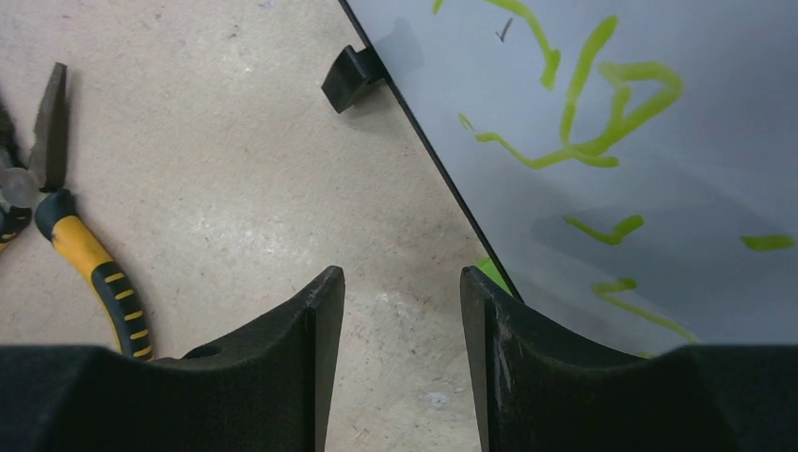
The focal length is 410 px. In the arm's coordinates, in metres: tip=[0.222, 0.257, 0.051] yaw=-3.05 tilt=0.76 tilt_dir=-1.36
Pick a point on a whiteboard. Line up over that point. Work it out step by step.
Whiteboard: at (605, 108)
Going straight down, the gripper lands at: (412, 283)
Offset right in the picture ≈ 0.044 m
Offset up in the picture ≈ 0.051 m
Picture right, in the arm's axes = (cos(yaw), sin(yaw)) = (cos(-3.05), sin(-3.05)) = (-0.996, -0.091)
Picture up, in the arm's axes = (-sin(yaw), cos(yaw)) = (0.091, -0.996)
Move = offset right · picture right + offset up · picture up = 0.044 · (-0.996, -0.091) + 0.051 · (0.091, -0.996) = (-0.039, -0.055) m
New position = tip + move = (0.222, 0.257) + (-0.039, -0.055) = (0.183, 0.202) m
Distance to move = √((-0.039)² + (-0.055)²) = 0.067 m
Lined up before the move (within 0.02 m)? 0.067 ≥ 0.02, so no
